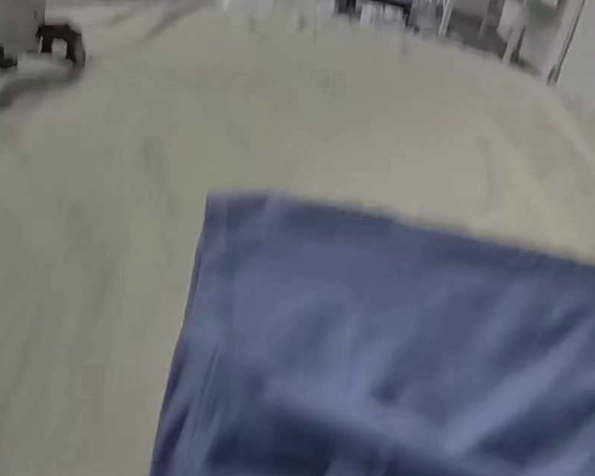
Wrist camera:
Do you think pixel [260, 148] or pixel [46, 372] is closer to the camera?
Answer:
pixel [46, 372]
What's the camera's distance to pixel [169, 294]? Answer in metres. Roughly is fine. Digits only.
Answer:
0.24
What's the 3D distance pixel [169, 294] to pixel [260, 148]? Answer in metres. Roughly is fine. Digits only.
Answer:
0.19
